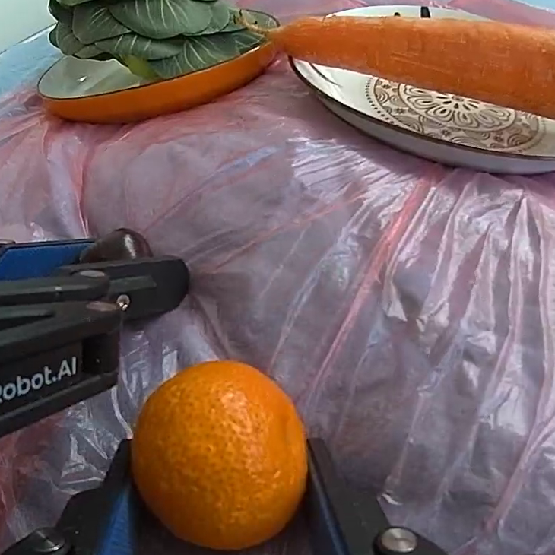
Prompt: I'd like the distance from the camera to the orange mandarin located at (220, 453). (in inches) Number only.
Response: 3.7

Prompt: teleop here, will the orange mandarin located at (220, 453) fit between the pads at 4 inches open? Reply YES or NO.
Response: YES

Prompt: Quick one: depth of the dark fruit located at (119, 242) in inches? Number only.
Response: 6.1

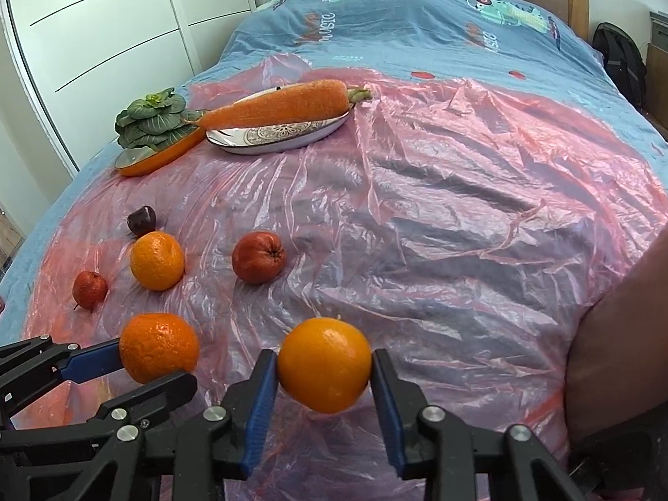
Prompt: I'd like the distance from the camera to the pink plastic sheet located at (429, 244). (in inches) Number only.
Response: 6.7

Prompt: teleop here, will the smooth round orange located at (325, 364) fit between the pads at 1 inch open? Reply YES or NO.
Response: NO

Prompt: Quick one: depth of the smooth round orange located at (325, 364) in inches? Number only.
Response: 4.1

